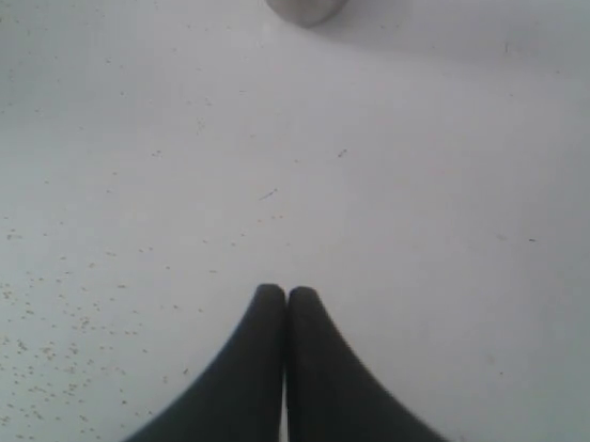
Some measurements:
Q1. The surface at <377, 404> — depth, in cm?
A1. 7.6 centimeters

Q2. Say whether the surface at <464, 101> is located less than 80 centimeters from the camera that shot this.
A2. yes

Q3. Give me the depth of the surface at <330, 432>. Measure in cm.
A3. 6.7 centimeters

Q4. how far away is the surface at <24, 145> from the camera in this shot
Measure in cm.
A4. 37.3 centimeters

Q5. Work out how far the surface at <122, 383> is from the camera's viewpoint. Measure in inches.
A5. 12.9 inches

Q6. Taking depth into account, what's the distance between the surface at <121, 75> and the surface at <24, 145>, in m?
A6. 0.086 meters

